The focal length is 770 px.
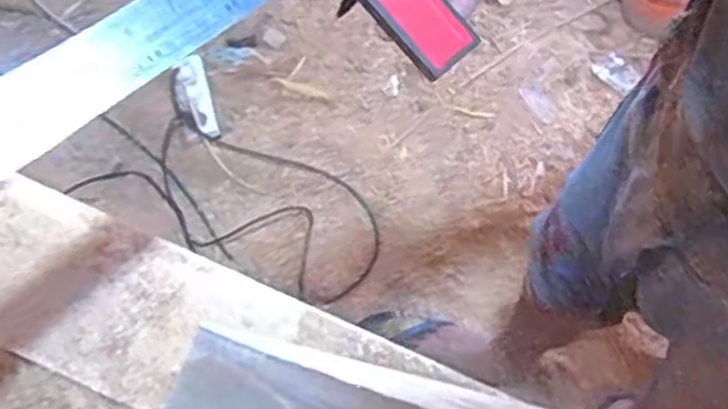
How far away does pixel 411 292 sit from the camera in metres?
1.415

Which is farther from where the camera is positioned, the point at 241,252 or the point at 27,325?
the point at 241,252

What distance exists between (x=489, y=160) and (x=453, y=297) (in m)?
0.281

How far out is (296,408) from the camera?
496 mm

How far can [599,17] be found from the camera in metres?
1.622

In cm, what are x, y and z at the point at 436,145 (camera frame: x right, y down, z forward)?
(14.7, -11.6, 149.4)

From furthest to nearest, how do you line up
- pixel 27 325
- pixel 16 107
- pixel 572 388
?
pixel 572 388, pixel 27 325, pixel 16 107

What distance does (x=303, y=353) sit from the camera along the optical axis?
0.514m

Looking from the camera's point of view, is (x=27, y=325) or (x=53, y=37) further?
(x=53, y=37)

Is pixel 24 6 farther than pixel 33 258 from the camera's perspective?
Yes

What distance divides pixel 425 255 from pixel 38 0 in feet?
3.117

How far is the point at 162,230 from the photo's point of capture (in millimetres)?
1419

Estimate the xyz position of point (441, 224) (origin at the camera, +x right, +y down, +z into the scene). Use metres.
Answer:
(0.151, 0.037, 1.452)

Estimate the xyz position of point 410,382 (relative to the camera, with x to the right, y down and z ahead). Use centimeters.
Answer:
(3.2, 11.5, 49.9)

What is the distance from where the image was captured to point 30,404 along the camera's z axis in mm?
566

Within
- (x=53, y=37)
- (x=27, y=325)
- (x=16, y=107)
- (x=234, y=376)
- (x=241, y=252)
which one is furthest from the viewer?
(x=53, y=37)

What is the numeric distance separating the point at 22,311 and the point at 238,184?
0.873m

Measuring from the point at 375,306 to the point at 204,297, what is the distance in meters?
0.855

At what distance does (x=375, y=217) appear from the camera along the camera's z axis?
1463 millimetres

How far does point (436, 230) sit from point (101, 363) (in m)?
0.945

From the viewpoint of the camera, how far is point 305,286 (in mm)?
1429

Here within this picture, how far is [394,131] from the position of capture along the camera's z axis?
151.6 centimetres

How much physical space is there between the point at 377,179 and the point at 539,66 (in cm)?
43.5
